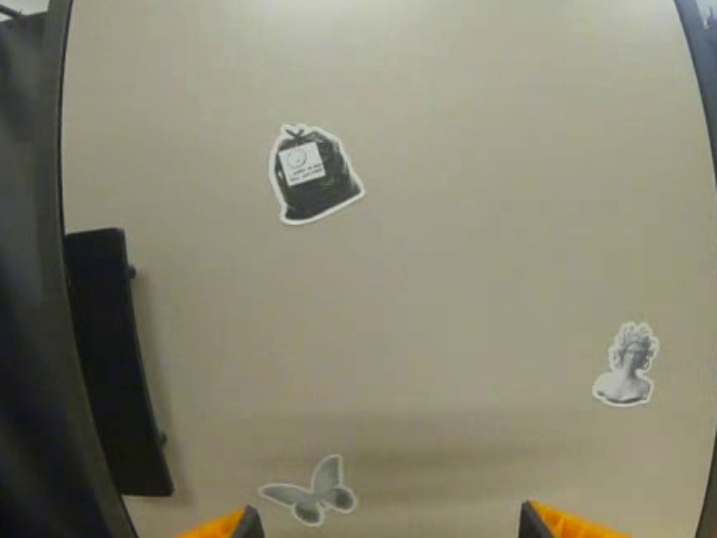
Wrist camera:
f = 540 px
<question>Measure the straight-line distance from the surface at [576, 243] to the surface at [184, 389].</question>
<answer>Around 20.2 centimeters, point to point.</answer>
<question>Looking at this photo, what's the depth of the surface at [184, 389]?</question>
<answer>Its depth is about 24.0 centimeters.</answer>
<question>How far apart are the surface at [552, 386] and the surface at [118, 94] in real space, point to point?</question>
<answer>26.8 centimeters</answer>
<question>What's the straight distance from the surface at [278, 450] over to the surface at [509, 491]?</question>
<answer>I get 12.0 centimeters.</answer>
